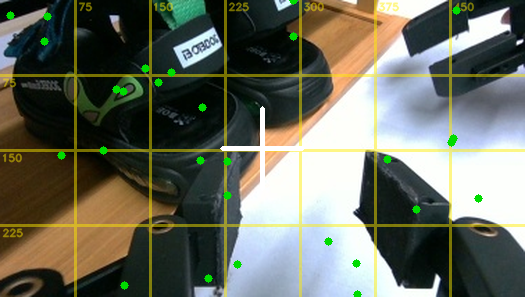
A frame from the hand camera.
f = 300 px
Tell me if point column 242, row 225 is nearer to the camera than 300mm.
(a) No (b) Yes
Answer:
(b)
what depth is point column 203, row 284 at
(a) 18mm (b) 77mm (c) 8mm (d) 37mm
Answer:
(b)
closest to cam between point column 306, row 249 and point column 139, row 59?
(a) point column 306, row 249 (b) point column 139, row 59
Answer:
(b)
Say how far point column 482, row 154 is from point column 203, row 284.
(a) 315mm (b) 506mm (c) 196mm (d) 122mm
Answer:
(c)
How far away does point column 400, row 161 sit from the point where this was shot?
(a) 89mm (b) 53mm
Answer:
(a)
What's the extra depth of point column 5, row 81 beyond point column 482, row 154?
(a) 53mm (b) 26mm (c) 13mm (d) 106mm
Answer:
(a)
